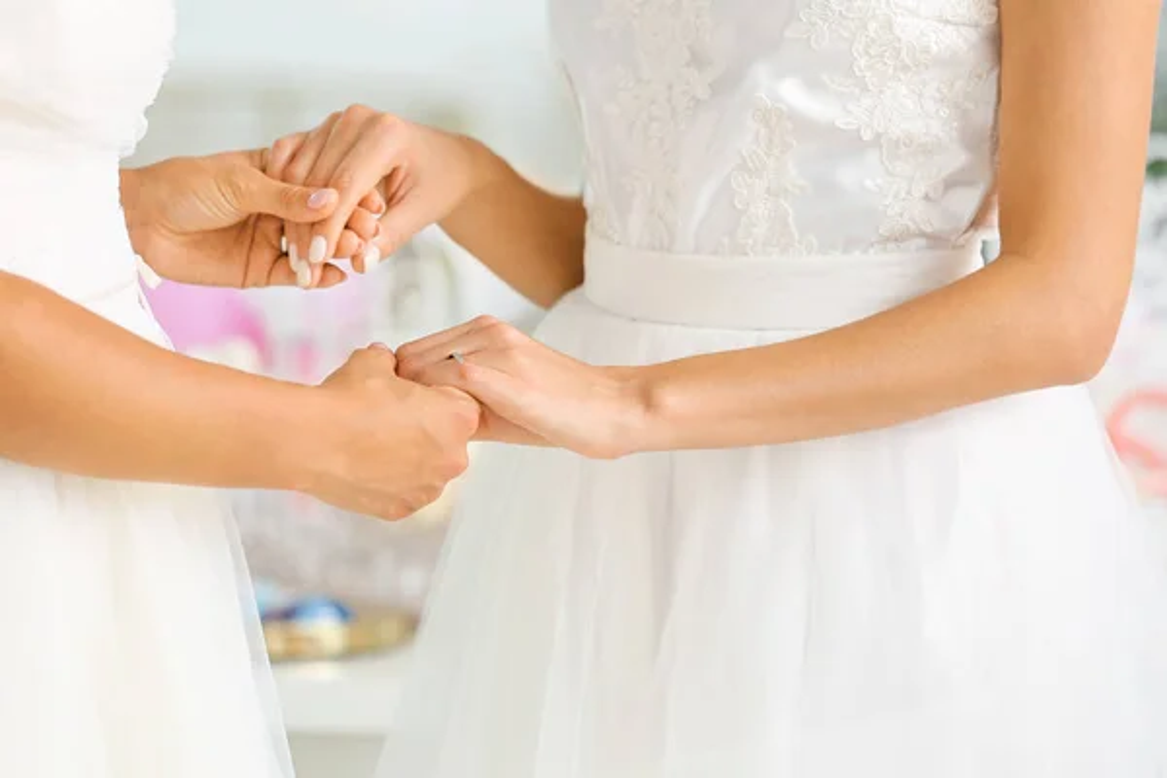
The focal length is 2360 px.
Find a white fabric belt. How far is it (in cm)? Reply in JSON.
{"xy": [763, 286], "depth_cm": 136.3}
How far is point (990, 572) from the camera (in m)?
1.328
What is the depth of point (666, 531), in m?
1.377
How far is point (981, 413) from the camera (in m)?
1.345
